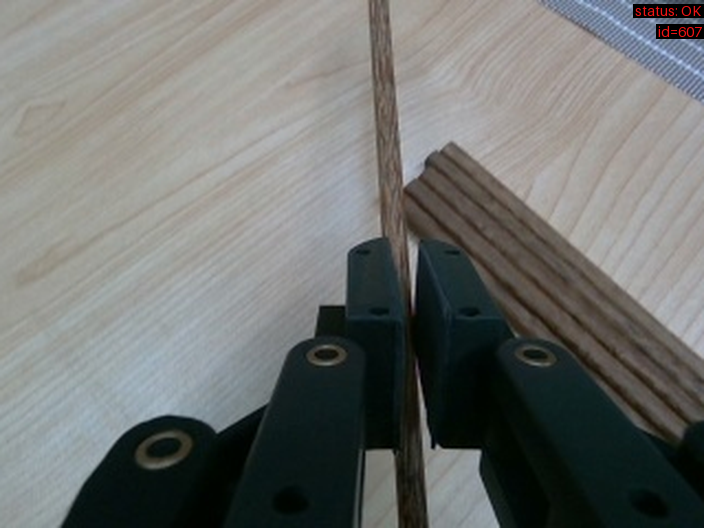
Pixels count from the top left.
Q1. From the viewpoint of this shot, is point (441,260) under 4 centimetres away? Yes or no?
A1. no

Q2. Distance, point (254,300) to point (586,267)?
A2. The straight-line distance between point (254,300) and point (586,267) is 10.7 centimetres.

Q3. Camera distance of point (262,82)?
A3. In camera coordinates, point (262,82) has a depth of 19.0 centimetres.

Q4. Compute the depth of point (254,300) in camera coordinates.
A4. From where the picture was taken, point (254,300) is about 15.3 centimetres away.

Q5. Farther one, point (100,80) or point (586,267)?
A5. Of point (100,80) and point (586,267), the more remote from the camera is point (100,80).

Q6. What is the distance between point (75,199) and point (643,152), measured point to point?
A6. The direct distance between point (75,199) and point (643,152) works out to 20.7 centimetres.

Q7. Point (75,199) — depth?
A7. Looking through the camera, point (75,199) is about 16.9 centimetres away.

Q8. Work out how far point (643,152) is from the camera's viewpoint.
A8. Point (643,152) has a depth from the camera of 17.5 centimetres.

